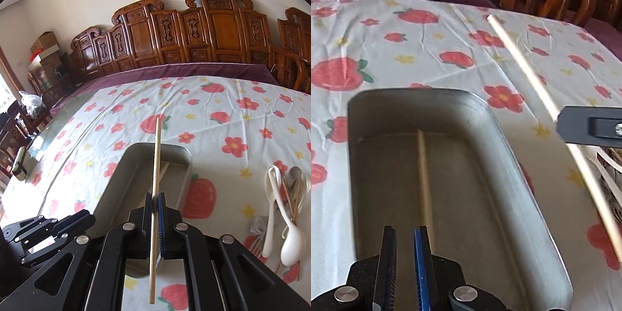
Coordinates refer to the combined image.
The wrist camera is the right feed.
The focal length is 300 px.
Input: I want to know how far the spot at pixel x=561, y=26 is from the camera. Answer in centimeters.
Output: 70.0 centimeters
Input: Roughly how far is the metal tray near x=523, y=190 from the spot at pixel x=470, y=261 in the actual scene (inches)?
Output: 2.6 inches
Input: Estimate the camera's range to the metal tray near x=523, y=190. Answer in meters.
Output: 0.211 meters
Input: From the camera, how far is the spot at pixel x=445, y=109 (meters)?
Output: 0.275 meters
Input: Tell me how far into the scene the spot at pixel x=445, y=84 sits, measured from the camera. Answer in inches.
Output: 14.4 inches
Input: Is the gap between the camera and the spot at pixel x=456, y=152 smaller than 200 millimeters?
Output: no
